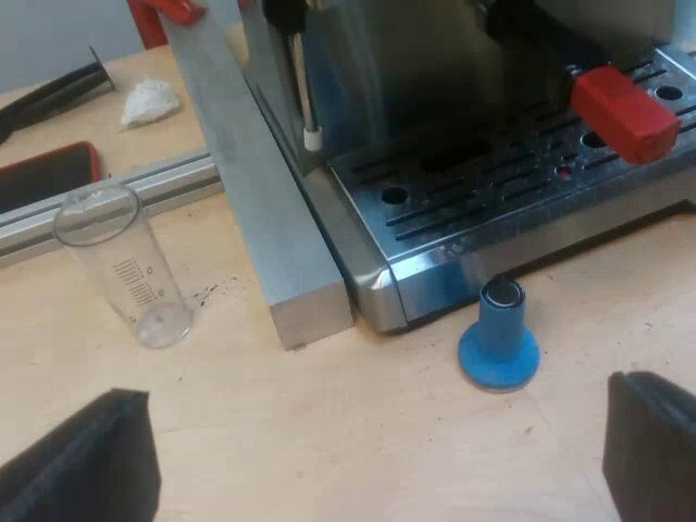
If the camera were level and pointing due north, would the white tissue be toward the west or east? west
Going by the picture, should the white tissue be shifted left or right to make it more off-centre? left
